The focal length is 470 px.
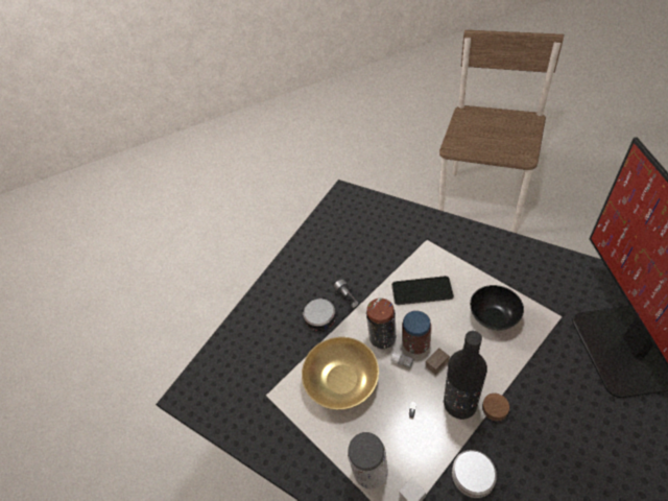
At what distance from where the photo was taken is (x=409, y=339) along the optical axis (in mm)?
1120

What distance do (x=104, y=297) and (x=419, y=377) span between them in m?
1.98

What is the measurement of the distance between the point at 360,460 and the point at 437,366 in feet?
1.05

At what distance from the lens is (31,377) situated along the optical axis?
2.23m

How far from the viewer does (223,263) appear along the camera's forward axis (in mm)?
2551

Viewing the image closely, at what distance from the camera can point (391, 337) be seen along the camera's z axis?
1157 mm

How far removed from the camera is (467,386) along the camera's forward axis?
3.028 feet

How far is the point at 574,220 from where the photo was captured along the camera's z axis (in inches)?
96.08

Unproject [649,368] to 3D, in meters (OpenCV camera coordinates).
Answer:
(0.716, 0.269, 1.067)

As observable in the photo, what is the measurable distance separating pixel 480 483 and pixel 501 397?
0.652ft

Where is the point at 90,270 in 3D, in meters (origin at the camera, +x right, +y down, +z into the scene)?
(-1.382, 0.117, 2.641)

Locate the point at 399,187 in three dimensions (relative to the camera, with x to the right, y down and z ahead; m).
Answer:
(0.386, -0.371, 2.765)

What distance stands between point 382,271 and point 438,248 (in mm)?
183

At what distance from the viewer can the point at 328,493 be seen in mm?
991

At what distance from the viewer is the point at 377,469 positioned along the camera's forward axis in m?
0.89

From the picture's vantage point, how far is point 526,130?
223.8 cm

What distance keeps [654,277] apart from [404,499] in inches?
26.69
